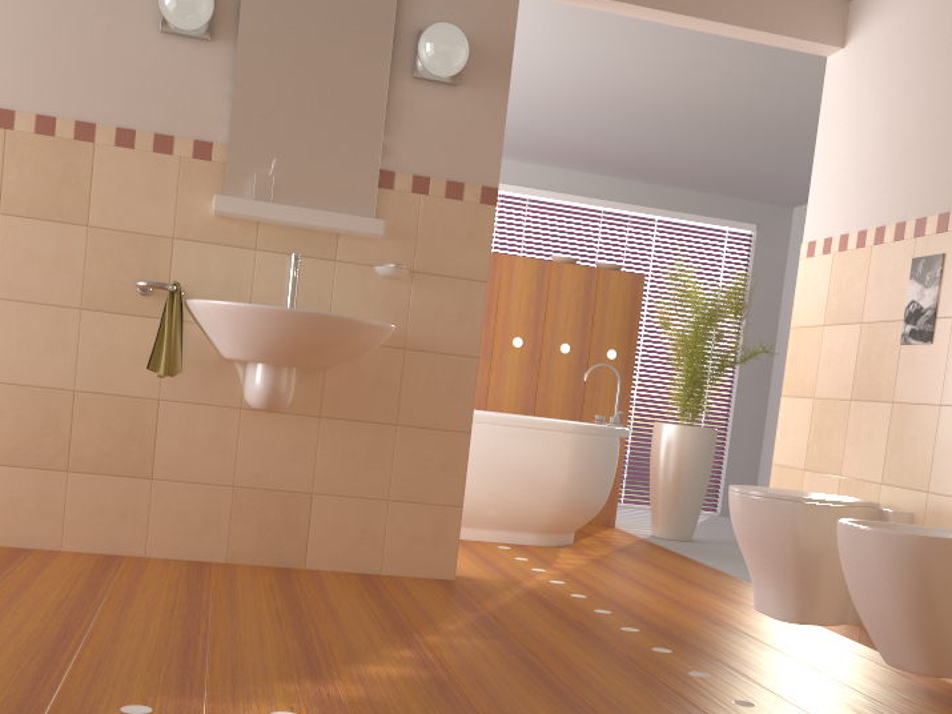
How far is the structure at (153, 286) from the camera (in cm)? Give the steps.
Endpoints: (136, 288), (181, 288)
Physical size: about 14.3 cm
Size in the image = 181 - 136 = 45 px
Focal length: about 1180 px
Depth = focal length * physical size / size in the image = 1180 * 14.3 / 45 = 375.0 cm
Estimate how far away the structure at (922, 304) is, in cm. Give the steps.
Endpoints: (928, 255), (916, 343)
Physical size: about 28.0 cm
Size in the image = sqrt((928 - 916)^2 + (343 - 255)^2) = 89 px
Depth = focal length * physical size / size in the image = 1180 * 28.0 / 89 = 371.2 cm
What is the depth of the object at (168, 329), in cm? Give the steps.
Endpoints: (175, 281), (174, 376)
Physical size: about 30.2 cm
Size in the image = sqrt((175 - 174)^2 + (376 - 281)^2) = 95 px
Depth = focal length * physical size / size in the image = 1180 * 30.2 / 95 = 375.1 cm
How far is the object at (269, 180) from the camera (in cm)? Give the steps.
Endpoints: (275, 157), (270, 202)
Physical size: about 14.8 cm
Size in the image = sqrt((275 - 270)^2 + (202 - 157)^2) = 45 px
Depth = focal length * physical size / size in the image = 1180 * 14.8 / 45 = 388.1 cm
